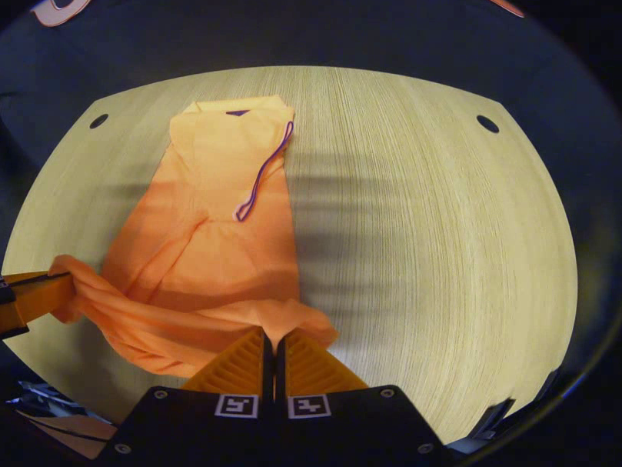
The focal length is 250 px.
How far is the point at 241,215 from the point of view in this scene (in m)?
0.229

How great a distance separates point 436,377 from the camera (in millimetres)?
172

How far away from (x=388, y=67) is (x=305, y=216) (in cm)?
43.0

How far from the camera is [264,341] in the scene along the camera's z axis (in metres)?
0.124

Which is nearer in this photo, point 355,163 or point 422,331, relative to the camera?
point 422,331

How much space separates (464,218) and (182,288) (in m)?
0.315

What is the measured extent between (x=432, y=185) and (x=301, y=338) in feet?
0.822

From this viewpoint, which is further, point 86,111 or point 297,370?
point 86,111

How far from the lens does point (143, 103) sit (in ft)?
1.176

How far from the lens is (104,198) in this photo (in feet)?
0.814

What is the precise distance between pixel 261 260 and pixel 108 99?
0.658 m

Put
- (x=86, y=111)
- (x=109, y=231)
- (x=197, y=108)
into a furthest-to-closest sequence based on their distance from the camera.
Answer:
(x=86, y=111)
(x=197, y=108)
(x=109, y=231)

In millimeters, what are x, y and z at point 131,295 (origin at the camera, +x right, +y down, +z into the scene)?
(-169, 71, 186)

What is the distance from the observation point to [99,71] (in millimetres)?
303

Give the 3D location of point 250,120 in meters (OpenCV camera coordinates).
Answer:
(-0.077, -0.174, 0.295)

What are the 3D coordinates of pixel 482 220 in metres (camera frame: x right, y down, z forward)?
(0.218, -0.016, 0.255)

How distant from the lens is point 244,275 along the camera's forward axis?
0.208 meters

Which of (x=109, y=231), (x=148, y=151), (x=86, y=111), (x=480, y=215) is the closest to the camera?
(x=109, y=231)

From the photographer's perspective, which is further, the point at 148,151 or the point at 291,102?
the point at 291,102

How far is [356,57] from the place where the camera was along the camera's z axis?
1.207ft

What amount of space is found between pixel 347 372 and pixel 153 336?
13.8cm

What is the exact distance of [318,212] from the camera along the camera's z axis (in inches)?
9.90

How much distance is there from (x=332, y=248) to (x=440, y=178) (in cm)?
18.1
